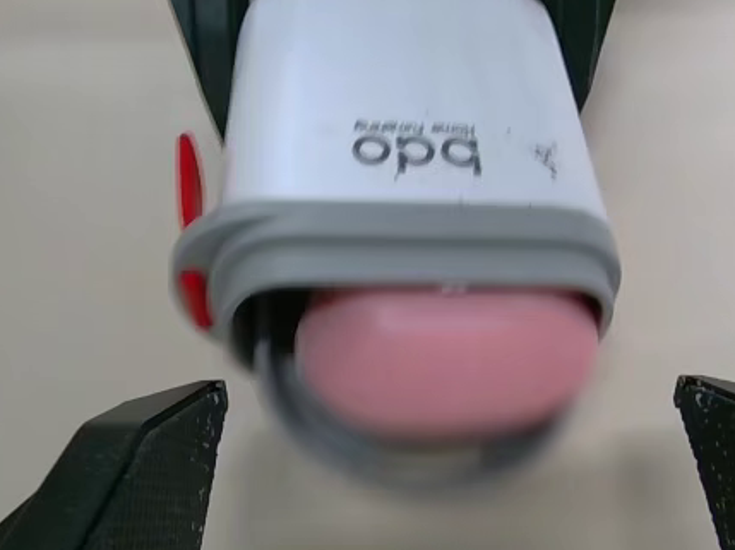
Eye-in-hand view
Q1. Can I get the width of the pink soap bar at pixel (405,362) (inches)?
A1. 0.8

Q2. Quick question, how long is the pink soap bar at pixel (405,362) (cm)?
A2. 4.4

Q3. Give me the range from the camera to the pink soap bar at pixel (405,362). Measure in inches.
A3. 3.6

